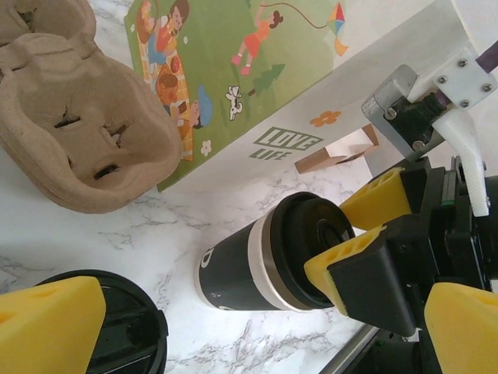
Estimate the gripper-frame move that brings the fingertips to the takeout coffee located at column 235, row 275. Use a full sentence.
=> Move 0.024 m to the left, 0.107 m down and 0.121 m forward.
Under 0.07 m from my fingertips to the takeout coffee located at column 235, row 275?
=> Nope.
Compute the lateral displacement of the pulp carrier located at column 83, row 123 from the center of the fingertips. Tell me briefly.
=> It comes to 0.146 m to the left.
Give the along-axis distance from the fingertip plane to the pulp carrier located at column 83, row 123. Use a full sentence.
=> The pulp carrier located at column 83, row 123 is 0.178 m ahead.
